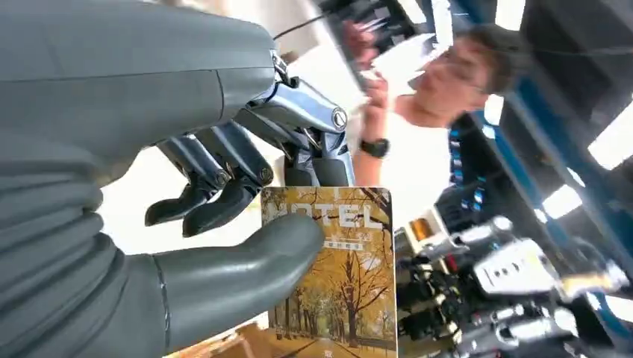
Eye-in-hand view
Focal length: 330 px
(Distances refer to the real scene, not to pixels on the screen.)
The distance from pixel column 334, row 62 to pixel column 428, row 259 is 1.95 m.
In the comparison between pixel column 428, row 259 and pixel column 334, row 62, the closer to the camera is pixel column 334, row 62.
